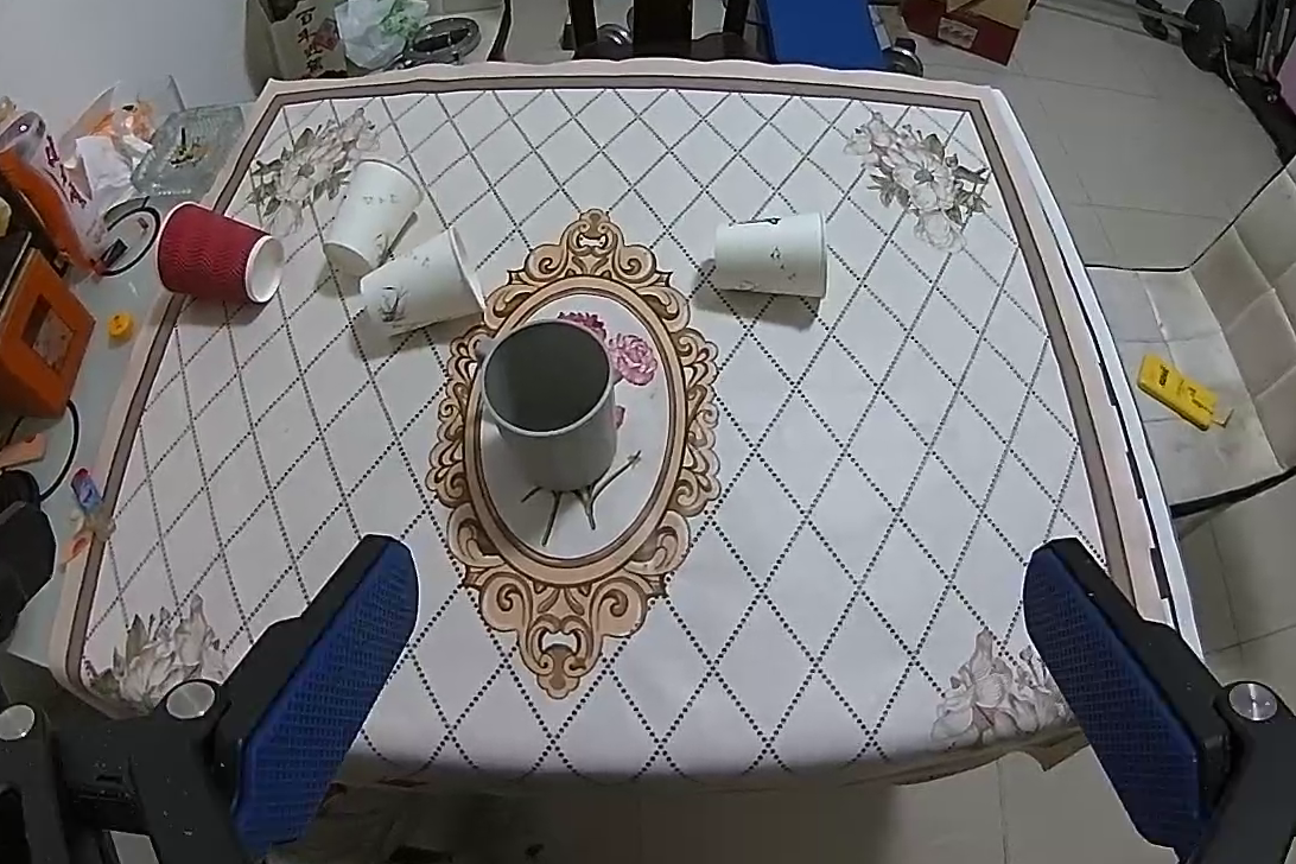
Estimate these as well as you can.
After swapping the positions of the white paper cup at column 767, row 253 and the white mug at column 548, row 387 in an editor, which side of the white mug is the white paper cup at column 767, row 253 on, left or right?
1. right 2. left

2

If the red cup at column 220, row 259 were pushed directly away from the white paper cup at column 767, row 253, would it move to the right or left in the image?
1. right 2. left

2

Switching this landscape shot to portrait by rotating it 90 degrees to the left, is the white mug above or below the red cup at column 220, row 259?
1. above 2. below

1

